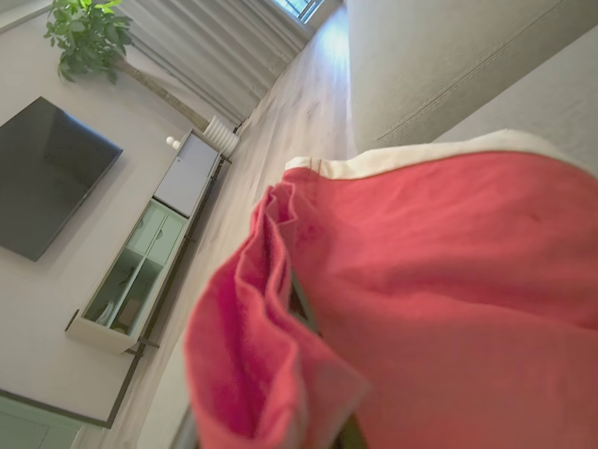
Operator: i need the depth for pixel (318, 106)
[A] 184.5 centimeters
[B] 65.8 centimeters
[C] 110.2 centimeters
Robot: [A] 184.5 centimeters
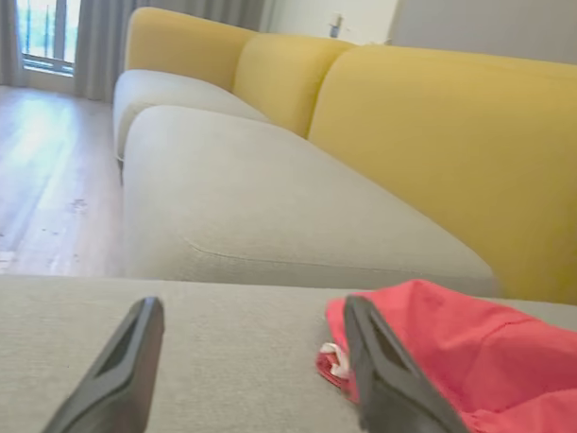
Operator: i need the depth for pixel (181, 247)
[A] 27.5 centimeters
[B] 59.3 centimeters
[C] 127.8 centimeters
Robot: [B] 59.3 centimeters
